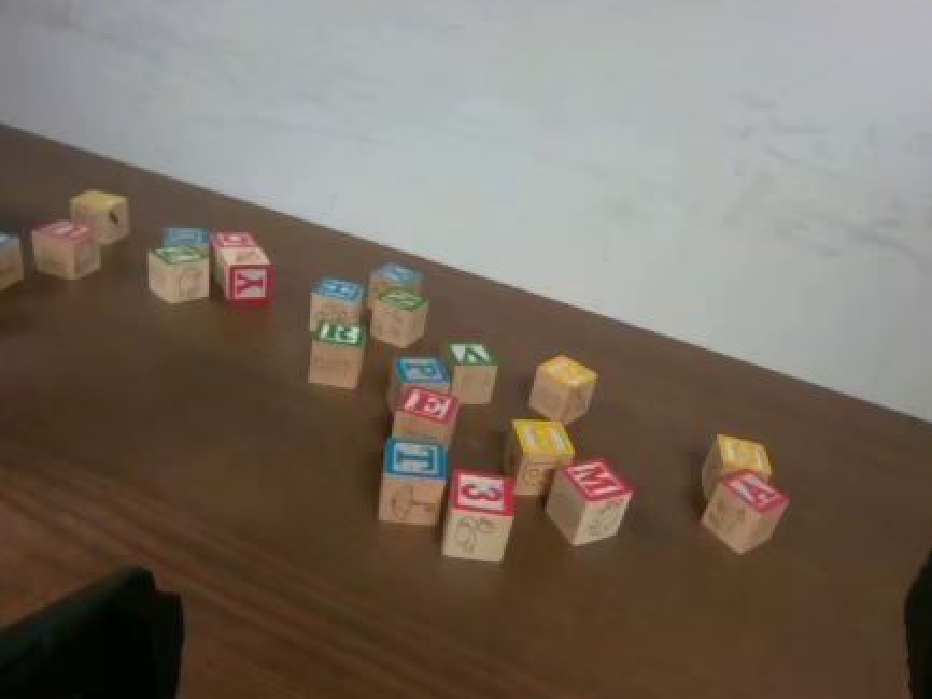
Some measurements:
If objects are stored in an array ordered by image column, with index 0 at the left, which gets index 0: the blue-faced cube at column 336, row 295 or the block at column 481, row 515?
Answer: The blue-faced cube
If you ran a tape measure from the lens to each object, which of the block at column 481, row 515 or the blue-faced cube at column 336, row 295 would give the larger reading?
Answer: The blue-faced cube
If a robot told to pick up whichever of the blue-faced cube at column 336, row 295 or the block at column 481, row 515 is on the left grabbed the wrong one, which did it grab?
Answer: The block
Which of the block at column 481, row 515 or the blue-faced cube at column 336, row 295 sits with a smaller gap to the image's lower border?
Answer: The block
